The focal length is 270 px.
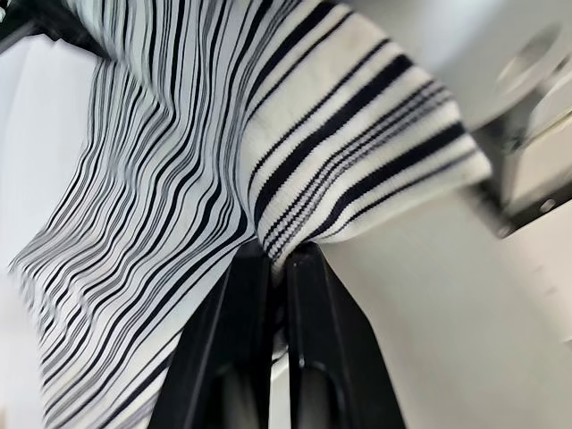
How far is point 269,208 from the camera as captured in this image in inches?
2.98

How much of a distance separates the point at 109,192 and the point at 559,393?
25.2 cm

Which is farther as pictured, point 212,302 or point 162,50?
point 162,50

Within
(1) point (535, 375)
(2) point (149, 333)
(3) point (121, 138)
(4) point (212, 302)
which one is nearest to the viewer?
(4) point (212, 302)

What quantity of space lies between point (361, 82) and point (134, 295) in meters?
0.151

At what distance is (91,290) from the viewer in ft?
0.581

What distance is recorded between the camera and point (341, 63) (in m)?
0.069

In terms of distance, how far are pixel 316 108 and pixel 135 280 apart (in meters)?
0.140

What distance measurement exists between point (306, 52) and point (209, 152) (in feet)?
0.235

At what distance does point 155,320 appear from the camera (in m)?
0.134

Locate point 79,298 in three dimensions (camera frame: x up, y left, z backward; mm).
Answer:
(-47, 141, -183)

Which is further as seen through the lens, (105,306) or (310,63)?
(105,306)

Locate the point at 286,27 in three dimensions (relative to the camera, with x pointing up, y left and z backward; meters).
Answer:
(0.057, 0.000, -0.076)

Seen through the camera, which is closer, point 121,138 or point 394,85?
point 394,85

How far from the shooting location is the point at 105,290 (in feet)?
0.550

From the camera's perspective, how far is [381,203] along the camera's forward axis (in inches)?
2.82

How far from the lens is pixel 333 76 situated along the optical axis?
70 mm

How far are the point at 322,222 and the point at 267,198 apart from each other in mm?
17

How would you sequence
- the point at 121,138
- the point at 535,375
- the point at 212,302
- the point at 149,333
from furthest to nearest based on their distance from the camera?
the point at 121,138, the point at 149,333, the point at 535,375, the point at 212,302

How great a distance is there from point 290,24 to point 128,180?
0.151 m

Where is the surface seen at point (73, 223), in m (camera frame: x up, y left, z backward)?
(0.004, 0.175, -0.222)

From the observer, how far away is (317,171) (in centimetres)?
7.1

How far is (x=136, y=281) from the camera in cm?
15.4
